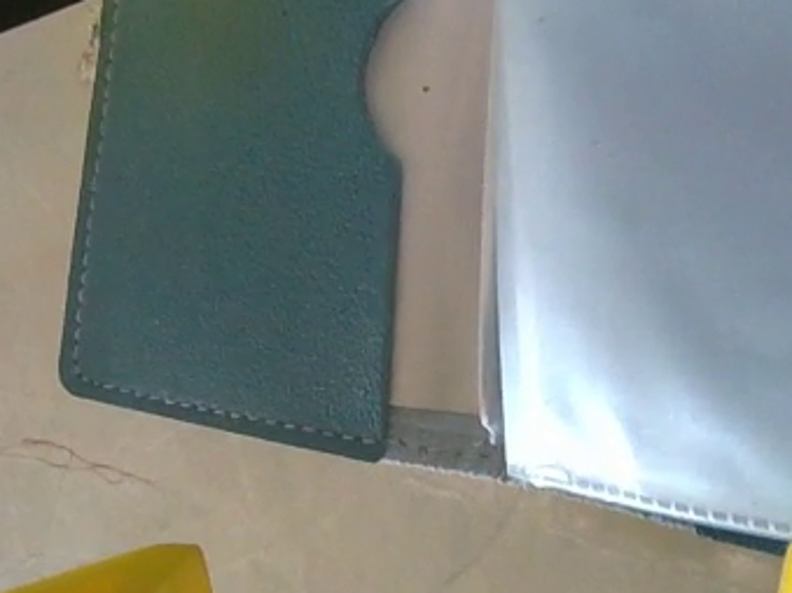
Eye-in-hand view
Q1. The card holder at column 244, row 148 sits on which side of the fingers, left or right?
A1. Left, that's it.

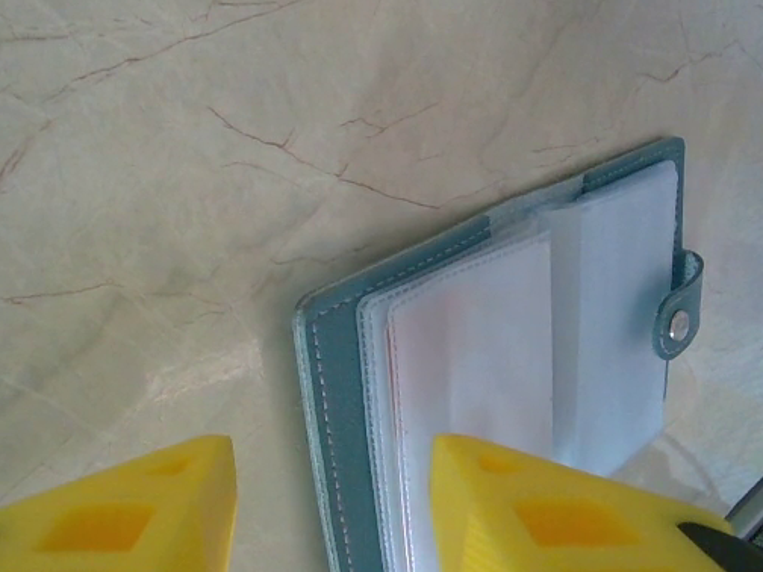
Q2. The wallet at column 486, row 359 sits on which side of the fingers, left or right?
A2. Right, that's it.

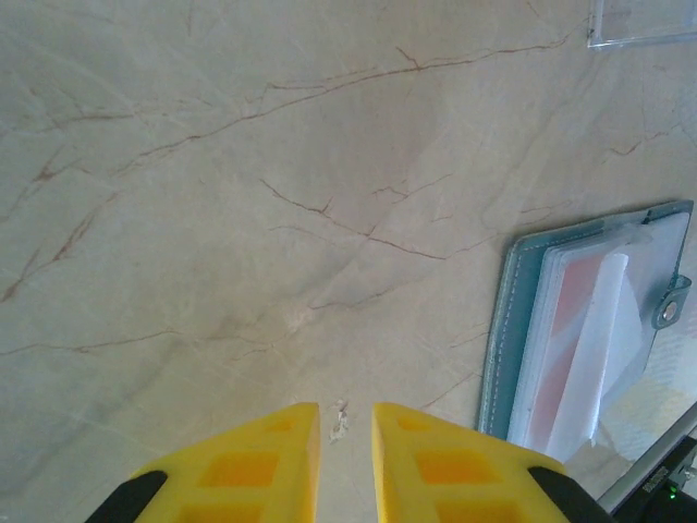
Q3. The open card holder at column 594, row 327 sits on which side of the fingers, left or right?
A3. Right, that's it.

